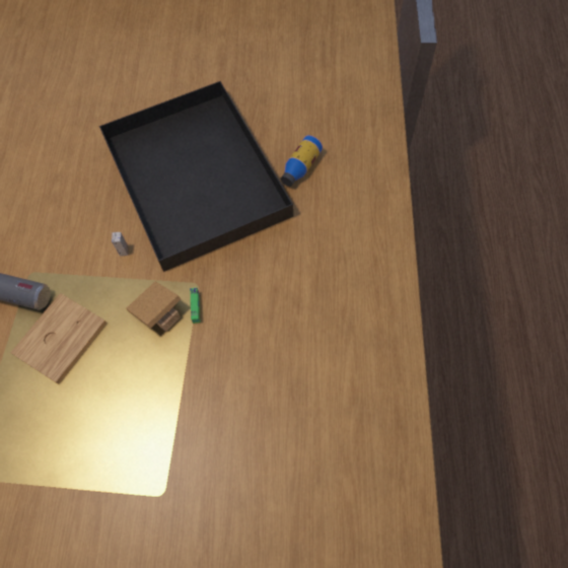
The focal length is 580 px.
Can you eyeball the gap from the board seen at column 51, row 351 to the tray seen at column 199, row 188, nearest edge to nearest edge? around 15.2 centimetres
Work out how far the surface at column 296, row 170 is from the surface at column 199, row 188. around 22.1 centimetres
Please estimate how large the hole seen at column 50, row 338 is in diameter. around 2.7 centimetres
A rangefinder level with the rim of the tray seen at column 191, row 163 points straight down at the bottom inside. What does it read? around 4.5 centimetres
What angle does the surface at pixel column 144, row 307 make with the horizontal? around 29 degrees
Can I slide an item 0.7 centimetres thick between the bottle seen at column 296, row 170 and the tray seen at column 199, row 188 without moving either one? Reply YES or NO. YES
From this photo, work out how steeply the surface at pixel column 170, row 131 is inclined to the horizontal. around 0 degrees
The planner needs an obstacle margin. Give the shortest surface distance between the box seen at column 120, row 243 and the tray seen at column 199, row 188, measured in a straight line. around 4.5 centimetres
